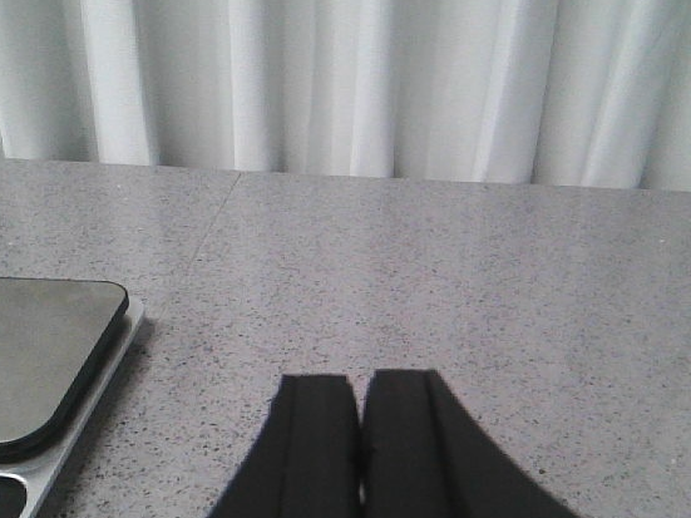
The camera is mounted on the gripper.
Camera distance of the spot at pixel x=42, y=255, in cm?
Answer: 50.3 cm
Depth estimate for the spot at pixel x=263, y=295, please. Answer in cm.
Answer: 46.2 cm
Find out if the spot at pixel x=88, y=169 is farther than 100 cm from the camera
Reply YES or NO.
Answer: NO
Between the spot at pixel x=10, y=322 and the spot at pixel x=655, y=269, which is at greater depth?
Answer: the spot at pixel x=655, y=269
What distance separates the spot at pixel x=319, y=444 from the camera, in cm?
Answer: 8.8 cm
